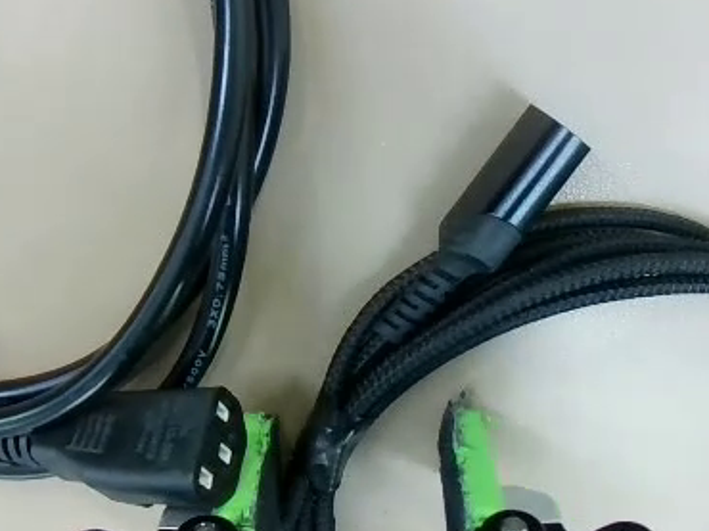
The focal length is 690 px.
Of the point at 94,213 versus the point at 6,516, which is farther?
the point at 6,516

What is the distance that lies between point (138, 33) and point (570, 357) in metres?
0.120

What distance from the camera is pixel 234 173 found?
0.428 ft

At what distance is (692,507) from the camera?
179 mm

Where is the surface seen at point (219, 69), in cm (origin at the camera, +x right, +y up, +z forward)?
(-2.5, 3.6, 12.3)

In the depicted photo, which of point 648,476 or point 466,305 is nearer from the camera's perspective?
point 466,305

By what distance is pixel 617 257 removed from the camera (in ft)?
0.462

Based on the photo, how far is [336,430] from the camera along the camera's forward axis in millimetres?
152

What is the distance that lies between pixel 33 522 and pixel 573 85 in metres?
0.177

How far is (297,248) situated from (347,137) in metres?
0.026

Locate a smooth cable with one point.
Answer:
(240, 37)

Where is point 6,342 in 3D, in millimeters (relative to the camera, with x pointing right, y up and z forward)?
(-83, -18, 152)

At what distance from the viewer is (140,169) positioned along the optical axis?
5.49 inches

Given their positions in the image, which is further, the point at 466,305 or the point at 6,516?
the point at 6,516

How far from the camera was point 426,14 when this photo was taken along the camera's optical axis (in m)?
0.131

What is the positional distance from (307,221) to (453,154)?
0.110 feet

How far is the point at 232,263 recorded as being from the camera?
0.452 ft

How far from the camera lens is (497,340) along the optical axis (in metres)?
0.156
